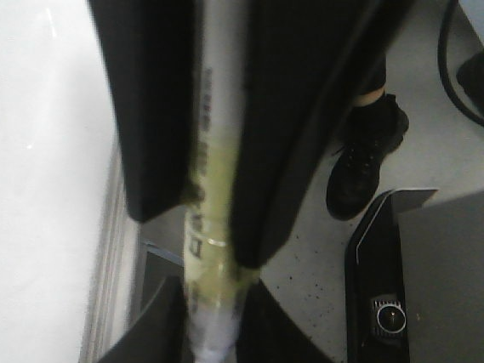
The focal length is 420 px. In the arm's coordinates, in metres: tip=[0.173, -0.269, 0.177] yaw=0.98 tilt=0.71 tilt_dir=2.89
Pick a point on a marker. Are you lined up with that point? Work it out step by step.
Marker: at (211, 255)
Going straight down, the gripper lands at: (210, 306)
Gap right in the picture ~ 0.009 m
Gap up in the picture ~ 0.008 m
Picture right, in the arm's axes = (cos(yaw), sin(yaw)) = (cos(0.98), sin(0.98)) = (0.557, 0.830)
Picture up, in the arm's axes = (-sin(yaw), cos(yaw)) = (-0.830, 0.557)
Move = gap right * picture right + gap up * picture up = 0.009 * (0.557, 0.830) + 0.008 * (-0.830, 0.557) = (-0.002, 0.012) m
Goal = tip + move = (0.173, -0.269) + (-0.002, 0.012) = (0.171, -0.257) m
Distance to move = sqrt((-0.002)**2 + 0.012**2) = 0.012 m
Lined up (within 0.02 m)? 0.012 < 0.02, so yes
